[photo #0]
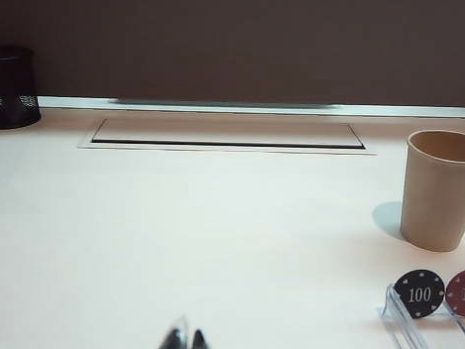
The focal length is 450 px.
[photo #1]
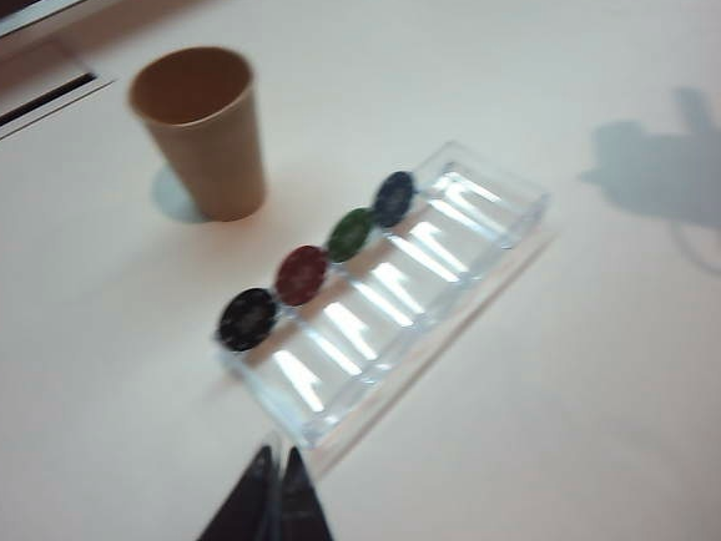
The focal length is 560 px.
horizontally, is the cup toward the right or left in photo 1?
left
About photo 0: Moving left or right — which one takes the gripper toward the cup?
right
